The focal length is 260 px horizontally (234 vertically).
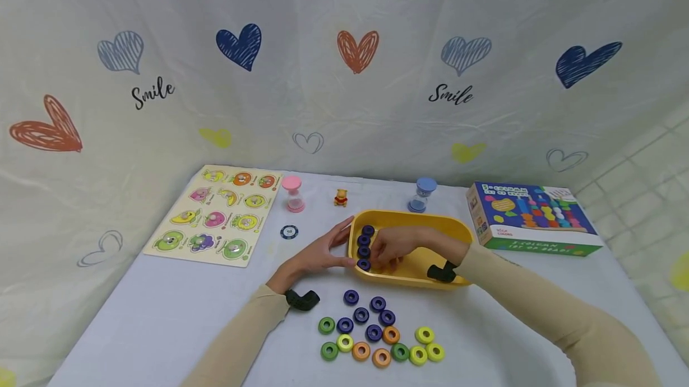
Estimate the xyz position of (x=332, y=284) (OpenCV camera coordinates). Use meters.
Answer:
(-0.023, 0.198, 0.511)

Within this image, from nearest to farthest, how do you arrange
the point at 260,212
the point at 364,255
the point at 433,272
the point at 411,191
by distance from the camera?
the point at 433,272, the point at 364,255, the point at 260,212, the point at 411,191

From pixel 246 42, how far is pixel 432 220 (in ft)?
1.746

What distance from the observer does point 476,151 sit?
25.41 inches

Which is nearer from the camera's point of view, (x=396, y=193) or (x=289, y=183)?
(x=289, y=183)

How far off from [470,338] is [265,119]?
2.094 ft

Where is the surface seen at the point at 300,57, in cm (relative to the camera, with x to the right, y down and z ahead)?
(-8.3, -28.7, 50.2)

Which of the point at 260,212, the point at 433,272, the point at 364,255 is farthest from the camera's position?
the point at 260,212

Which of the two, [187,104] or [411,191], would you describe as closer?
[187,104]

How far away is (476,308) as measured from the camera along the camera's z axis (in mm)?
477

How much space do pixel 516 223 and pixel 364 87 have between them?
44.9 centimetres

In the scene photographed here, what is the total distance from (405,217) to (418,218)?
2.8 centimetres

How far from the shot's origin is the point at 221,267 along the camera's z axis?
1.721ft

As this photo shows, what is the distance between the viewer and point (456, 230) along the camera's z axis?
1.849 feet

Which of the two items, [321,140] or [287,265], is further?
[321,140]

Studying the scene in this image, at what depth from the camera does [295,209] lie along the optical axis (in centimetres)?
62.8

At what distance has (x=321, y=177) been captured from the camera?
0.721 metres

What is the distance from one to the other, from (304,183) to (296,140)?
12.7 cm

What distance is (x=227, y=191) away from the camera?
0.663 m

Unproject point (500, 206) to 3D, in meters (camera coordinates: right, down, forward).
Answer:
(0.344, 0.033, 0.590)

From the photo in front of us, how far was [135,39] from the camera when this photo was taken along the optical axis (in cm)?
43.4

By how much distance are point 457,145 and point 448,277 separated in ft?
1.201

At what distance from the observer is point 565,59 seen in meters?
0.468
